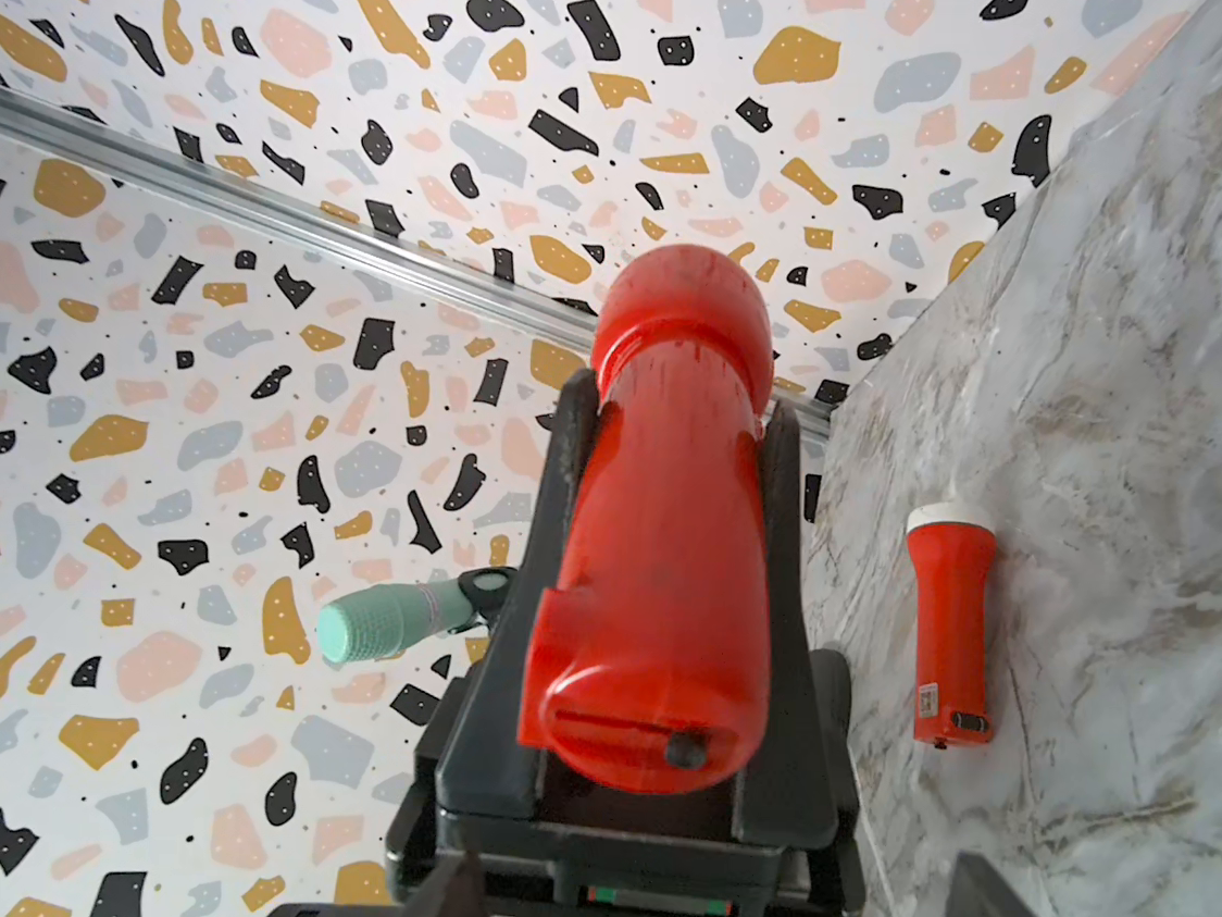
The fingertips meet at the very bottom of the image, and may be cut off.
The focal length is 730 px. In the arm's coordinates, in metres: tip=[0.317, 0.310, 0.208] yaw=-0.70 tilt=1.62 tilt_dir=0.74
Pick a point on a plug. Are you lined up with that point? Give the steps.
Plug: pixel (610, 726)
Going straight down, the gripper lands: right of the picture
Gap right in the picture ≈ 0.006 m (measured in the arm's xy plane; from this camera angle, the point appears left of the landing spot)
Gap up in the picture ≈ 0.016 m
Picture right, in the arm's axes = (cos(yaw), sin(yaw)) = (cos(-0.70), sin(-0.70)) = (0.765, -0.644)
Picture up, in the arm's axes = (-sin(yaw), cos(yaw)) = (0.644, 0.765)
Move = gap right × picture right + gap up × picture up = 0.006 × (0.765, -0.644) + 0.016 × (0.644, 0.765) = (0.015, 0.008) m
Goal = tip + move = (0.317, 0.310) + (0.015, 0.008) = (0.332, 0.318) m
Distance to move = √(0.015² + 0.008²) = 0.017 m
Lined up (within 0.02 m)? 0.017 < 0.02, so yes
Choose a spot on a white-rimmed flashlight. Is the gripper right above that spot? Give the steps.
White-rimmed flashlight: pixel (955, 621)
Going straight down, the gripper lands: right of the picture
Gap right in the picture ≈ -0.055 m
Gap up in the picture ≈ 0.267 m
Picture right, in the arm's axes = (cos(yaw), sin(yaw)) = (cos(-0.70), sin(-0.70)) = (0.765, -0.644)
Picture up, in the arm's axes = (-sin(yaw), cos(yaw)) = (0.644, 0.765)
Move = gap right × picture right + gap up × picture up = -0.055 × (0.765, -0.644) + 0.267 × (0.644, 0.765) = (0.130, 0.240) m
Goal = tip + move = (0.317, 0.310) + (0.130, 0.240) = (0.447, 0.550) m
Distance to move = √(0.130² + 0.240²) = 0.273 m
Lined up (within 0.02 m)? 0.273 ≥ 0.02, so no
